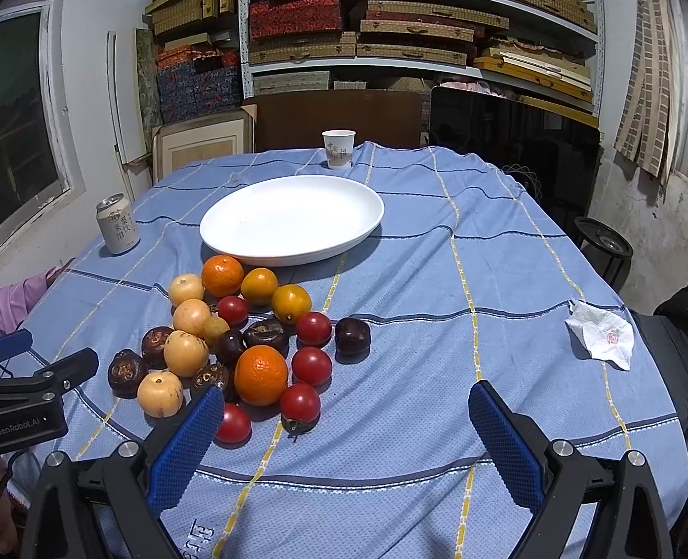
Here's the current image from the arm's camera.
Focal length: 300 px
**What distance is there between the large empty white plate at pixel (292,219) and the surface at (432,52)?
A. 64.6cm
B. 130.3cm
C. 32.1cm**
B. 130.3cm

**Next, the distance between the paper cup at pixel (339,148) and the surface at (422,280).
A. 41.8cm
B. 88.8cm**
A. 41.8cm

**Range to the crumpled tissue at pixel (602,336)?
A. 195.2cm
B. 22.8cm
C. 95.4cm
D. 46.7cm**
B. 22.8cm

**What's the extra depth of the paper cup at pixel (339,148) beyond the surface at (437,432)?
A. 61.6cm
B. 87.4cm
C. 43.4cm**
C. 43.4cm

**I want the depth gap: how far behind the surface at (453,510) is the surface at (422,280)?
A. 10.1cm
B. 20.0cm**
B. 20.0cm

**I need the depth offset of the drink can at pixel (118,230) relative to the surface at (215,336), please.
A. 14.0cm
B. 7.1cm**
A. 14.0cm

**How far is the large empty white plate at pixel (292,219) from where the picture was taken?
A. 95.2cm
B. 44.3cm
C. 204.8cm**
B. 44.3cm

